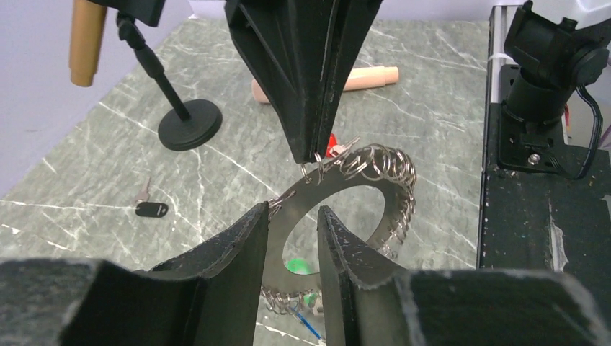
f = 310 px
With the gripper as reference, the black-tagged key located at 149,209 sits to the left.
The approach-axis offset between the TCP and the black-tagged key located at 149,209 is 0.15 metres.
